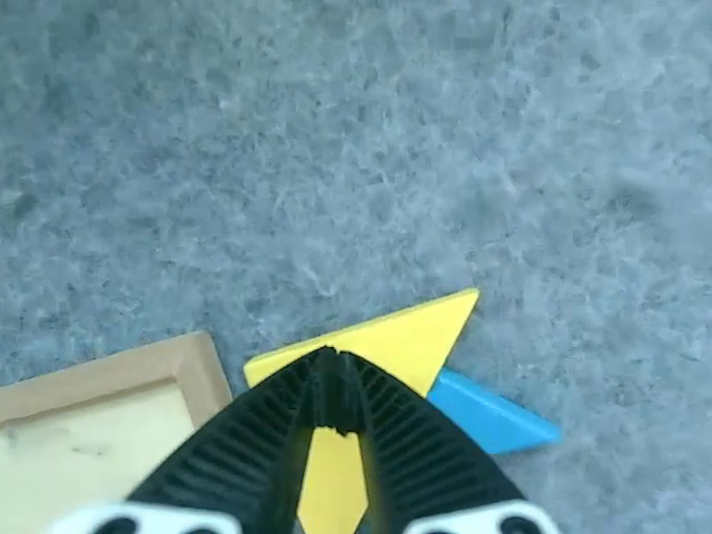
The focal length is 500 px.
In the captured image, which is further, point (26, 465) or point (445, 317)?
point (26, 465)

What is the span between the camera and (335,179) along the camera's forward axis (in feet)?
0.46

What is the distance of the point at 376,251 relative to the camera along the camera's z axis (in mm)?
141

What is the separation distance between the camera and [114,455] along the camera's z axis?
0.16 m

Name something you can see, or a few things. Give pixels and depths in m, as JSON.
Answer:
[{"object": "yellow triangle", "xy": [401, 335], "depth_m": 0.134}]

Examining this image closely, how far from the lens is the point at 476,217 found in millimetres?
136

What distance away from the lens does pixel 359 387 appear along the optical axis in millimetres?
108

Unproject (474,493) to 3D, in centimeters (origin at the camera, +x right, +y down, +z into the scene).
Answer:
(1.7, 3.7, 8.2)

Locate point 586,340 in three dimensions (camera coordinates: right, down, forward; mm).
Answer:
(58, 20, 135)

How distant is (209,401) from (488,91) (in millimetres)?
116

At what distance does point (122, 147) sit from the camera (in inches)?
5.90

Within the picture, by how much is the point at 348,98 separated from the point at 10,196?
0.369ft

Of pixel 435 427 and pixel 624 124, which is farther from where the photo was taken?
pixel 624 124

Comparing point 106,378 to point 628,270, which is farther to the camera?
point 106,378

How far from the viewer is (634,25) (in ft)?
0.41

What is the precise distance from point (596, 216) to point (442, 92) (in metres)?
0.05

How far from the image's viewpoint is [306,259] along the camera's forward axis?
14.5 centimetres

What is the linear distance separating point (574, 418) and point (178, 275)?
12.1 centimetres
